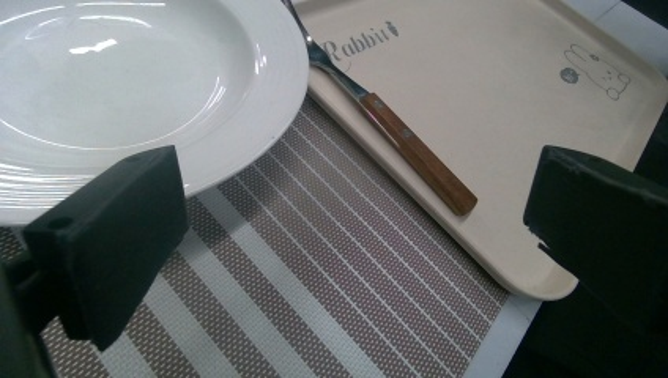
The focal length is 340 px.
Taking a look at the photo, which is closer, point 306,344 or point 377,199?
point 306,344

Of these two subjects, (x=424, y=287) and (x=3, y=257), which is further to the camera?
(x=424, y=287)

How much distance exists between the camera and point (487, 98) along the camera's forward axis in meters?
0.28

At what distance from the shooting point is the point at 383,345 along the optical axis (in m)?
0.16

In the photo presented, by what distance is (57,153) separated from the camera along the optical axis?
0.16 metres

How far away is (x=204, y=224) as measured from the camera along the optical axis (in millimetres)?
166

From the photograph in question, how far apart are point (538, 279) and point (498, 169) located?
0.08m

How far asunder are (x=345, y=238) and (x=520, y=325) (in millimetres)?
107

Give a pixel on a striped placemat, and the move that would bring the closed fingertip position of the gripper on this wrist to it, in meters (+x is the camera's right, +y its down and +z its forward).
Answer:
(315, 266), offset (-0.014, 0.043, 0.062)

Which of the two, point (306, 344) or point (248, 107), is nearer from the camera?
point (306, 344)

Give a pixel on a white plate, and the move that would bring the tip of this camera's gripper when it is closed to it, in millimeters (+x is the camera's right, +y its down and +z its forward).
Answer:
[134, 87], offset (-117, -53, 83)

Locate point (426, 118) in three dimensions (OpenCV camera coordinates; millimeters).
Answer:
(66, -51, 246)

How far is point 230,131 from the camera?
6.40 inches

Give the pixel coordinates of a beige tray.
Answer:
(487, 87)

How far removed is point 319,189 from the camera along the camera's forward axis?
0.19 metres

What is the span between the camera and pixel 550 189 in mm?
79

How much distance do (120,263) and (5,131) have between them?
15.2cm

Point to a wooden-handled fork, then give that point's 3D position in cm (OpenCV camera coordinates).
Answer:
(402, 137), at (4.3, -3.2, 21.4)

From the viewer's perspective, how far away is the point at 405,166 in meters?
0.22

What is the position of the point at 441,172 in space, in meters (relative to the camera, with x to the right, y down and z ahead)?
(0.066, -0.010, 0.209)

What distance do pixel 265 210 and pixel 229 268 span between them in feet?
0.12
